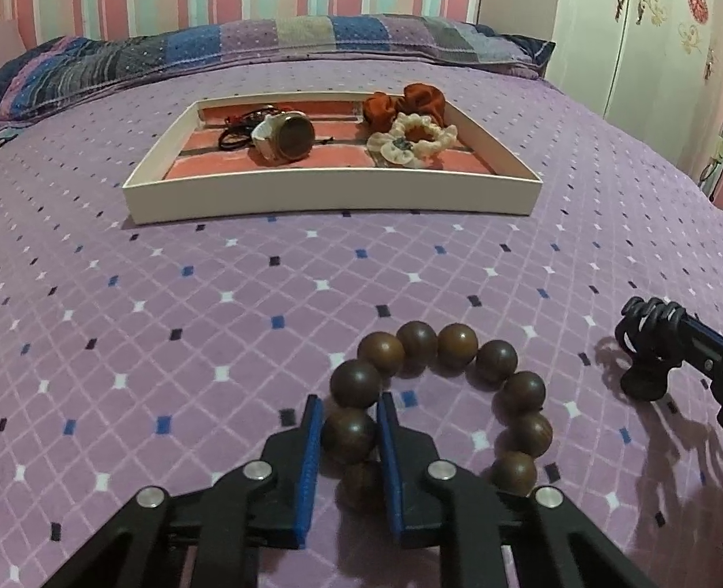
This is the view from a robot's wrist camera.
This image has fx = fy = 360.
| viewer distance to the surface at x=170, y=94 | 22.6 in. |
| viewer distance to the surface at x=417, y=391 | 5.8 in. |
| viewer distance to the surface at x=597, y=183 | 14.2 in. |
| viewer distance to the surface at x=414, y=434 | 3.5 in. |
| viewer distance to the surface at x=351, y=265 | 8.2 in. |
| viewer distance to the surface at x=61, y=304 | 6.5 in. |
